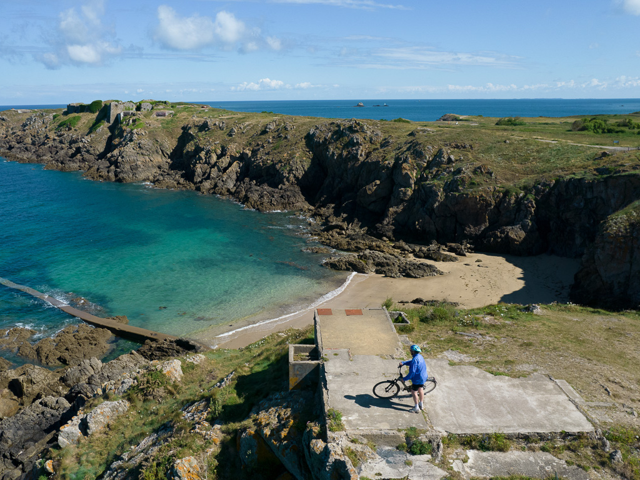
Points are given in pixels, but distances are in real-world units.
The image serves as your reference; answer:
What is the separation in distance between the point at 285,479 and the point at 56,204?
2174 inches

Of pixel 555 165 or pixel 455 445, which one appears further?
pixel 555 165

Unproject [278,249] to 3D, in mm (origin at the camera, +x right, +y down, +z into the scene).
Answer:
(-4009, 856, 39778)

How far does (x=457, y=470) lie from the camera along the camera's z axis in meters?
9.77

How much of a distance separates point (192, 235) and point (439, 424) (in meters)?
37.0

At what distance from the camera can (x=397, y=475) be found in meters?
9.48

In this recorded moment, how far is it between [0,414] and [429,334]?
19.1m

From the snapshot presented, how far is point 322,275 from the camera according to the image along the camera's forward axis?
34390 millimetres

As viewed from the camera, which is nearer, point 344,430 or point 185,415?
point 344,430

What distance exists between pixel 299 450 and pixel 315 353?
3726mm

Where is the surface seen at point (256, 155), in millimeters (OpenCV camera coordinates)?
(-9480, -12404, 61893)

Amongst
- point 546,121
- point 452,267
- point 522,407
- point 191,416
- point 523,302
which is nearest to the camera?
point 522,407

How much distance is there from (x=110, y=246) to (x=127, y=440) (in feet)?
95.7

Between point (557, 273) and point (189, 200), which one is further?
point (189, 200)

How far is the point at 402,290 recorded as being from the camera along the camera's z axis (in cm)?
3139

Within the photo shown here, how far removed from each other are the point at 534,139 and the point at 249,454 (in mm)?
48747

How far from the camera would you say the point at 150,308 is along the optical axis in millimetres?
28571

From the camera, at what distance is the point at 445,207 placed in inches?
1614

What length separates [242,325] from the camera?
2671 cm

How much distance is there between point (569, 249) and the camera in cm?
3622

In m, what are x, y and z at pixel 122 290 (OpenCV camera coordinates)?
(-14.97, 3.81, 31.00)

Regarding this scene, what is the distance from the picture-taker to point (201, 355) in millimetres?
20239

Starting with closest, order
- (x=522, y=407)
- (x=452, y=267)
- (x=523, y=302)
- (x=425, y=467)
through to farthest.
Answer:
(x=425, y=467), (x=522, y=407), (x=523, y=302), (x=452, y=267)
